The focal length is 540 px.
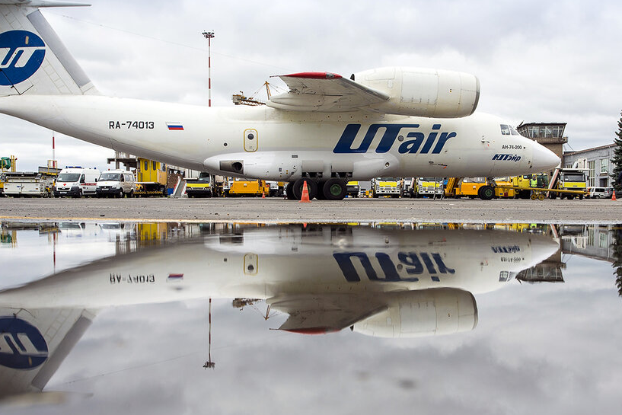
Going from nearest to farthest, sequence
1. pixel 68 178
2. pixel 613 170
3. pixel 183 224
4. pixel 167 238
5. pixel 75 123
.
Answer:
pixel 167 238 < pixel 183 224 < pixel 75 123 < pixel 68 178 < pixel 613 170

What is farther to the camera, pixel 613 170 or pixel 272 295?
pixel 613 170

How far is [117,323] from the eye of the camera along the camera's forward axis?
1.87 m

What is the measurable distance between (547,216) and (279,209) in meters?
4.88

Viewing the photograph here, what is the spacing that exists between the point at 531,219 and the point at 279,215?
377 centimetres

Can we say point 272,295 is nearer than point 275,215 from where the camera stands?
Yes

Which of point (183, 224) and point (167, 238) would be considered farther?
point (183, 224)

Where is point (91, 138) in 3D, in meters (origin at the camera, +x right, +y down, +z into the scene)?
(-5.93, -1.84, 15.04)

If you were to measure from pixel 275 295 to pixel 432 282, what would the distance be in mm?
802

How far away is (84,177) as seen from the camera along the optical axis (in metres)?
28.4

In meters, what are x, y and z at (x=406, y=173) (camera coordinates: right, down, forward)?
(3.05, -1.05, 16.88)

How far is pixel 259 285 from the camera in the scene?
2.57m

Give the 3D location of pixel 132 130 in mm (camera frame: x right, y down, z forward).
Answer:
(-4790, -2059, 14899)

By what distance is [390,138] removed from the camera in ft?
51.3

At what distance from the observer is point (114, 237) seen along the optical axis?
4982mm

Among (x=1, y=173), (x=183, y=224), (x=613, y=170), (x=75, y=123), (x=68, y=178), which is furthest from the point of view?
(x=613, y=170)

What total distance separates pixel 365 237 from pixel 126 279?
2.56 meters

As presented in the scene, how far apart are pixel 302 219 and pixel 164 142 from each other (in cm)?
881

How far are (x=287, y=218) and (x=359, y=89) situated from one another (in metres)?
7.11

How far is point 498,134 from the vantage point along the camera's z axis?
16313 millimetres

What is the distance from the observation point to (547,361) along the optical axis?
4.78 ft

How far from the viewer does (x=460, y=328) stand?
180 centimetres

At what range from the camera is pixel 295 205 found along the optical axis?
41.8 feet
